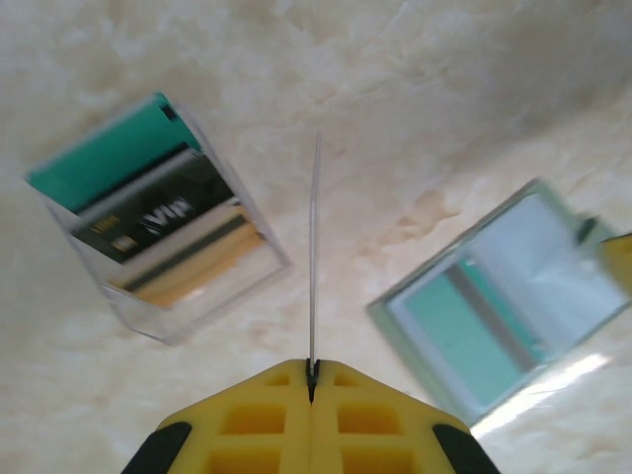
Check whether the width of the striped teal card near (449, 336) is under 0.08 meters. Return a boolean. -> True
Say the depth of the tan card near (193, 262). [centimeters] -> That's 24.8 centimeters.
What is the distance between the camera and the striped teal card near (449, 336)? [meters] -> Around 0.262 meters.
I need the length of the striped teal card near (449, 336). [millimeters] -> I'd guess 88 millimeters.
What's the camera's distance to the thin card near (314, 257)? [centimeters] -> I'd estimate 28.1 centimeters.
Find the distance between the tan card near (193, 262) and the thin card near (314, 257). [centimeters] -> Around 8.5 centimeters.
